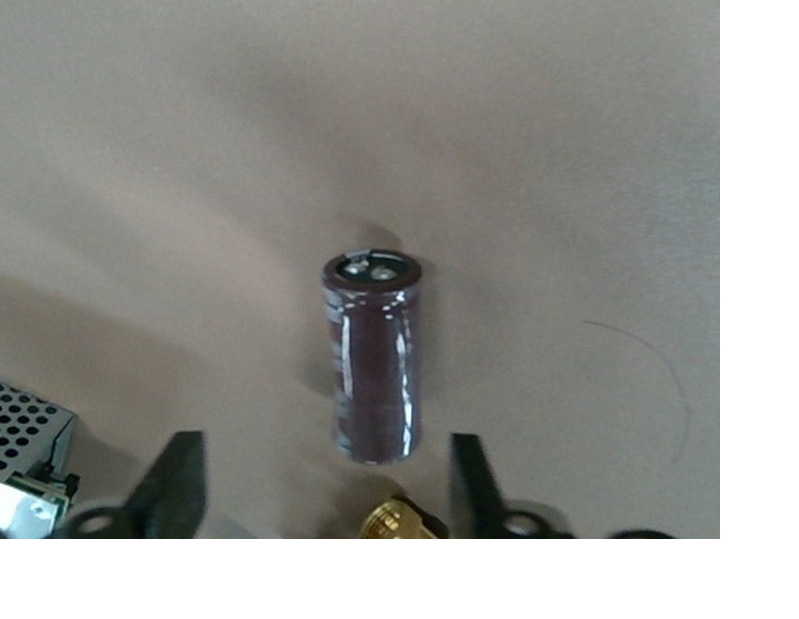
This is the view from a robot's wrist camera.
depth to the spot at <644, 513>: 23 cm.
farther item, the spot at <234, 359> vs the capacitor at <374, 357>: The spot at <234, 359>.
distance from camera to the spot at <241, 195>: 20 cm.
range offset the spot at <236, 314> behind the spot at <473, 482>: 8 cm.
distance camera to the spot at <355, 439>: 20 cm.
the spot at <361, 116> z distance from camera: 18 cm.
